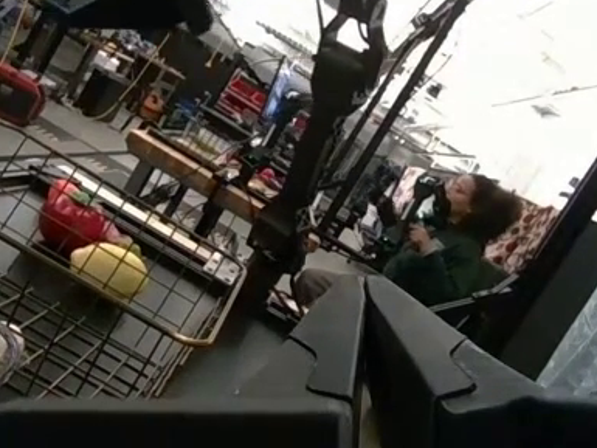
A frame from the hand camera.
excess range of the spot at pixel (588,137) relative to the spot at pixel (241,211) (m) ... 2.4
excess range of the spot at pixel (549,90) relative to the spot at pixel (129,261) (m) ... 3.7
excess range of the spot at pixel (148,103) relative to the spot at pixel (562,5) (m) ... 1.5
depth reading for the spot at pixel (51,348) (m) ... 0.4
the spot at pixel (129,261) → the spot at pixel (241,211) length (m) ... 1.2
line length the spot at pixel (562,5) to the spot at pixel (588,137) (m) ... 1.3
